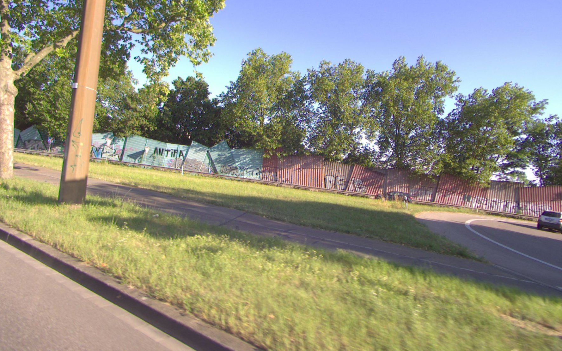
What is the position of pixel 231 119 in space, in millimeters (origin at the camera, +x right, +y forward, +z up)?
(-7292, 46386, 7892)

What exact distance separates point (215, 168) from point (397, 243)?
38407mm

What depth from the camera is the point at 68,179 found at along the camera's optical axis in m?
7.16

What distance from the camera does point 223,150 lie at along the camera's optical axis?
4519 centimetres

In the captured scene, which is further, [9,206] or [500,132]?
[500,132]

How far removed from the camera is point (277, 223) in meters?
10.4

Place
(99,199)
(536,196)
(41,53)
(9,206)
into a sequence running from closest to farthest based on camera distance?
1. (9,206)
2. (99,199)
3. (41,53)
4. (536,196)

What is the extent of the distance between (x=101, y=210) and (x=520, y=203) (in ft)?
161

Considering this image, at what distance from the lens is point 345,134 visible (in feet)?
134

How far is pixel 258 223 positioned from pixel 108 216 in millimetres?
4456

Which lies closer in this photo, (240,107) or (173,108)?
(240,107)

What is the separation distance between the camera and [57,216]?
623cm

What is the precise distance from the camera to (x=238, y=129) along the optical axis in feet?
143

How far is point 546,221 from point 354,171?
21.9m

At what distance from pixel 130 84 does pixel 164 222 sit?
50.4 metres

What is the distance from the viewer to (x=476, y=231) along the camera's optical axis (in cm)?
1664

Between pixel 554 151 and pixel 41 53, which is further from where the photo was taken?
pixel 554 151

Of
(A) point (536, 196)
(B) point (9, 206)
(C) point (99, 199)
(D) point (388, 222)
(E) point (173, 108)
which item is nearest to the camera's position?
(B) point (9, 206)

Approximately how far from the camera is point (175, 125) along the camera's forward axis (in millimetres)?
49354

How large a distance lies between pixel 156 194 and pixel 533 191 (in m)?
47.2

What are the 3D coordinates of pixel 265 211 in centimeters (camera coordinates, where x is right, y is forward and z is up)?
(-63, 1262, -142)

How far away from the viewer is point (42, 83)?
1794 inches

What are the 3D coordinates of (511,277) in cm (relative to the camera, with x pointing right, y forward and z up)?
(533, 700, -226)
